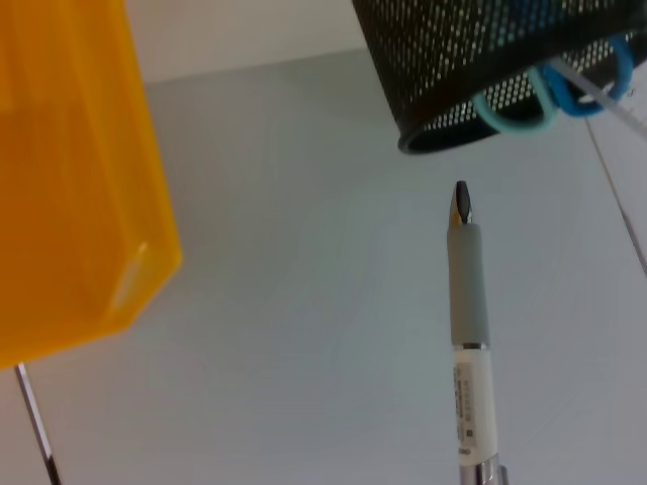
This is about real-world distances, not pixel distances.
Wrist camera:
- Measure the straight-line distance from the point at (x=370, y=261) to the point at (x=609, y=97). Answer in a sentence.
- Between the point at (x=370, y=261) and the point at (x=609, y=97), the distance is 0.185 m.
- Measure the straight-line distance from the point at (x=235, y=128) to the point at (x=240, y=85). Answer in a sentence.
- Between the point at (x=235, y=128) and the point at (x=240, y=85), the distance is 0.027 m.
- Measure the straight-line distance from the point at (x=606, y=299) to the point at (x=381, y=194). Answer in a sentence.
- Between the point at (x=606, y=299) and the point at (x=381, y=194), the distance is 0.179 m.
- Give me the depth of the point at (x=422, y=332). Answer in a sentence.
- Seen from the camera, the point at (x=422, y=332) lies at a depth of 0.365 m.
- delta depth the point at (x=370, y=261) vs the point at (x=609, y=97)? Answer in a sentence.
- The point at (x=370, y=261) is farther from the camera than the point at (x=609, y=97) by 0.162 m.
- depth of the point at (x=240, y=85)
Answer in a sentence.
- The point at (x=240, y=85) lies at roughly 0.359 m from the camera.
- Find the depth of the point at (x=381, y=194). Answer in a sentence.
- Seen from the camera, the point at (x=381, y=194) lies at a depth of 0.378 m.
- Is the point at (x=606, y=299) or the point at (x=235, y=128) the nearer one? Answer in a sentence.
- Of the point at (x=606, y=299) and the point at (x=235, y=128), nearest the camera position is the point at (x=235, y=128).
